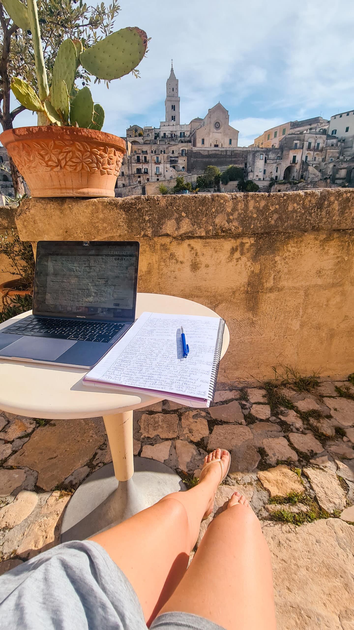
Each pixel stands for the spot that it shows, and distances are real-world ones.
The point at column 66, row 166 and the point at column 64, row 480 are 98cm apart.
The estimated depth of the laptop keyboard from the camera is 77cm.
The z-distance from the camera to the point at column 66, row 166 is 102cm.
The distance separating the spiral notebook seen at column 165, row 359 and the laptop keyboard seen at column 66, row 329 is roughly 27cm.
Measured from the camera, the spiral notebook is 64cm away.
